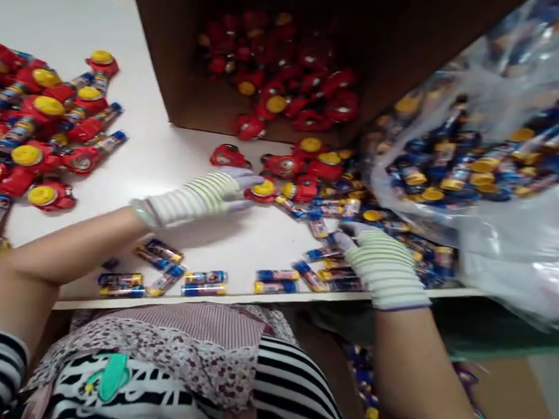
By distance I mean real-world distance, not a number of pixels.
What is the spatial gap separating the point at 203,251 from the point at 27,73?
535 mm

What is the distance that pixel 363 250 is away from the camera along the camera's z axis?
36.3 cm

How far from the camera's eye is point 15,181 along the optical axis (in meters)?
0.273

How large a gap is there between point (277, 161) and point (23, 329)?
464mm

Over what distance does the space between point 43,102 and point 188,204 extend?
33.3 centimetres

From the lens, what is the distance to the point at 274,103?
464 millimetres

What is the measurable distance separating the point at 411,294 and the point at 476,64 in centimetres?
39.1

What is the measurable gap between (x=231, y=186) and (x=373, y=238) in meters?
0.212

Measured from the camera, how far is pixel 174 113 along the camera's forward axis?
0.418m

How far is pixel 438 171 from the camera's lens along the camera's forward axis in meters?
0.440

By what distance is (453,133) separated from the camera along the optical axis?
432 millimetres

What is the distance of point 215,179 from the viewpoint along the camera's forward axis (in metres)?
0.313

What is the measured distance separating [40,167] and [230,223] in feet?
1.118

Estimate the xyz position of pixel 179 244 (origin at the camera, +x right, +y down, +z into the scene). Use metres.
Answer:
(-0.178, 0.084, 0.397)

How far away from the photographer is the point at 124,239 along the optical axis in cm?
24.7

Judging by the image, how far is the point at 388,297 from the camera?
329mm

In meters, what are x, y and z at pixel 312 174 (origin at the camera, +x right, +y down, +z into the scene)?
(0.055, -0.087, 0.473)

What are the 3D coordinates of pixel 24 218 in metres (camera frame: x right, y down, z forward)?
(-0.428, 0.022, 0.301)
